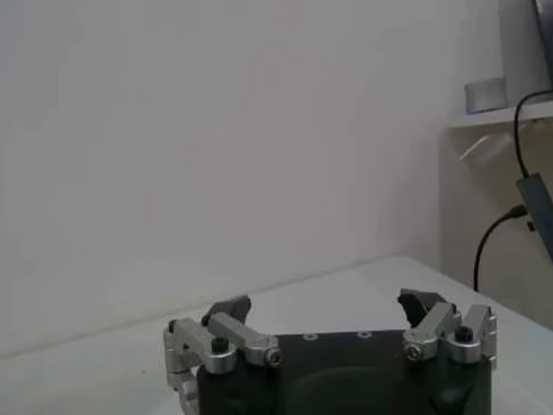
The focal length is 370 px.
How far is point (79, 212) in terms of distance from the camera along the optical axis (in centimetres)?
55.6

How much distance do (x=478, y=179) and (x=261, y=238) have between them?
1.317 feet

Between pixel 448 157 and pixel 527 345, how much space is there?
0.39m

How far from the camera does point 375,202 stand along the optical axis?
63.4 centimetres

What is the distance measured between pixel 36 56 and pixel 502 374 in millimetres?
653

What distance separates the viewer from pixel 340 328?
1.426 ft

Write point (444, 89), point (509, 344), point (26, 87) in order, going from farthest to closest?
1. point (444, 89)
2. point (26, 87)
3. point (509, 344)

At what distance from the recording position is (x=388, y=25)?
1.935ft

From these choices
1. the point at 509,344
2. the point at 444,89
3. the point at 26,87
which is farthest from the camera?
the point at 444,89

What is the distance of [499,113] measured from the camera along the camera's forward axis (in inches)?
20.01

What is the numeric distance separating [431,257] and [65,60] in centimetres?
66.3

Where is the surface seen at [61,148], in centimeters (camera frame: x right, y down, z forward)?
(-29.9, -8.2, 54.1)

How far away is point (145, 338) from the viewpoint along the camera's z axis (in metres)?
0.53

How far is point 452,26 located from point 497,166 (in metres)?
0.25

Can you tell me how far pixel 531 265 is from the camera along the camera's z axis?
61.8cm

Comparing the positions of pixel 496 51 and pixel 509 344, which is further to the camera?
pixel 496 51

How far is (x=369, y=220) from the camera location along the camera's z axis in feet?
2.09

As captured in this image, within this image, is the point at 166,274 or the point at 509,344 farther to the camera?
the point at 166,274

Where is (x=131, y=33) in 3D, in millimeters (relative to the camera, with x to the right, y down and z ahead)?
(-200, -241, 532)

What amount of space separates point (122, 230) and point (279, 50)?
0.36m

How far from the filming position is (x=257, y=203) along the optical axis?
1.962 feet

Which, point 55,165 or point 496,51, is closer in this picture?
point 55,165

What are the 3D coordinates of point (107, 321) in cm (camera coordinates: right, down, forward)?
(-25.9, 17.7, 58.7)
